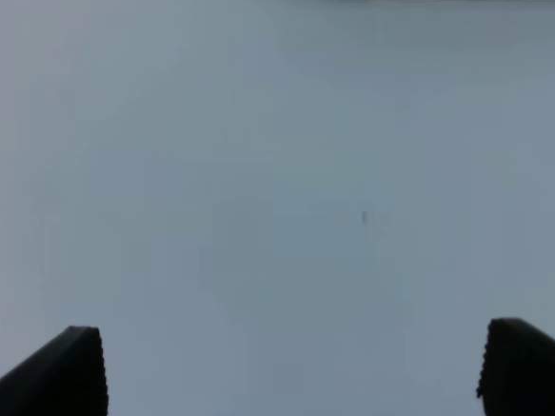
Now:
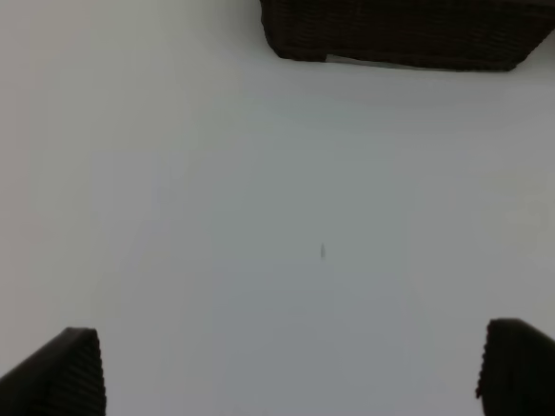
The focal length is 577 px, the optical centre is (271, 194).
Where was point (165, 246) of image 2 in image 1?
[219, 217]
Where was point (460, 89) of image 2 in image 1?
[521, 21]
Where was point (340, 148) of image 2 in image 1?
[387, 102]
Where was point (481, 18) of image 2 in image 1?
out of view
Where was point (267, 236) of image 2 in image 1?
[314, 203]
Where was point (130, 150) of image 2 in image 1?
[179, 118]
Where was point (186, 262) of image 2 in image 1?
[239, 232]
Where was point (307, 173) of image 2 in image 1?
[353, 133]
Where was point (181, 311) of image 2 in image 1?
[238, 281]
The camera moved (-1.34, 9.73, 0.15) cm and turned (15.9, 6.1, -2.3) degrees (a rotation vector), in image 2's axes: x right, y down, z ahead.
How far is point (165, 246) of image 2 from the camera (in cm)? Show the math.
Same point in image 1: (219, 217)
Lens distortion: small
Corrected for the turn = (219, 217) rotated by (-15.9, -6.1, 2.3) degrees = (147, 382)
Parallax in y = 382 − 246 = 136 px
Pixels from centre = 382 − 194 = 188 px
Depth = (focal length × move down − pixels from centre × move ahead) ÷ parallax = (577 × 9.73 − 188 × 0.15) ÷ 136 = (5614.21 − 28.2) ÷ 136 = 5586.01 ÷ 136 = 41.1 cm
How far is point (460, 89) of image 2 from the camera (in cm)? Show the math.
Same point in image 1: (521, 21)
Lens distortion: small
Corrected for the turn = (521, 21) rotated by (-15.9, -6.1, 2.3) degrees = (446, 198)
Parallax in y = 198 − 89 = 109 px
Pixels from centre = 198 − 194 = 4 px
Depth = (focal length × move down − pixels from centre × move ahead) ÷ parallax = (577 × 9.73 − 4 × 0.15) ÷ 109 = (5614.21 − 0.6) ÷ 109 = 5613.61 ÷ 109 = 51.5 cm
